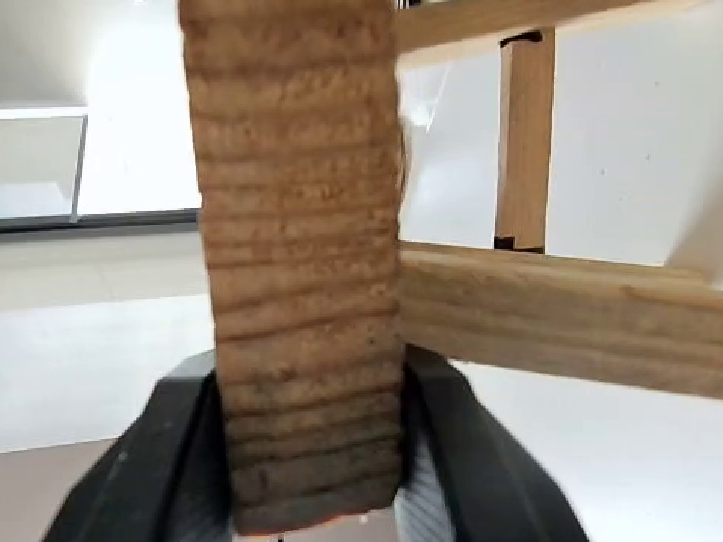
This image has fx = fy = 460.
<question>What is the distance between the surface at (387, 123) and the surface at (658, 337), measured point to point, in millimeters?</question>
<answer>Around 79 mm, point to point.</answer>
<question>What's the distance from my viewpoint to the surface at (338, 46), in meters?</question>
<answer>Roughly 0.078 m.</answer>
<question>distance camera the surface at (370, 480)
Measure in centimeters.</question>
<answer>It's about 7.7 cm away.</answer>
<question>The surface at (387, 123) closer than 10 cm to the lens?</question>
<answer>yes</answer>
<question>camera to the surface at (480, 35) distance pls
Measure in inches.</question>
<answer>It's 8.1 in away.</answer>
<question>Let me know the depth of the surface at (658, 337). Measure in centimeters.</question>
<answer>Around 10.7 cm.</answer>
